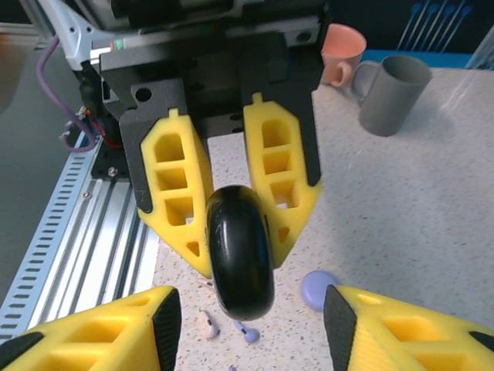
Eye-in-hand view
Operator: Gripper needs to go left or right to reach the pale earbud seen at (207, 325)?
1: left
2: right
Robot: 1
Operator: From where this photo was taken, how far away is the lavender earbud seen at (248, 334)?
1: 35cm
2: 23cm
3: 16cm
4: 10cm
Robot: 1
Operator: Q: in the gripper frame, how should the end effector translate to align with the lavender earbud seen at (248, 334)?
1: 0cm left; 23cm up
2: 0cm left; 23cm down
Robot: 2
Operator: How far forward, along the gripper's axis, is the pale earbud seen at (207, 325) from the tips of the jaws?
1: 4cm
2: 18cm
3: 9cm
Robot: 2
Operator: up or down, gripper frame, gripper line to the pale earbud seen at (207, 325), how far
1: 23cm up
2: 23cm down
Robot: 2
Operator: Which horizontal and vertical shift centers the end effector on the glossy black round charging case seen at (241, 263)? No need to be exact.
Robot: 0cm left; 1cm up.
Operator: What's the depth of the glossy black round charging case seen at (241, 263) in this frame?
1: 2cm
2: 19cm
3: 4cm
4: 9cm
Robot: 4
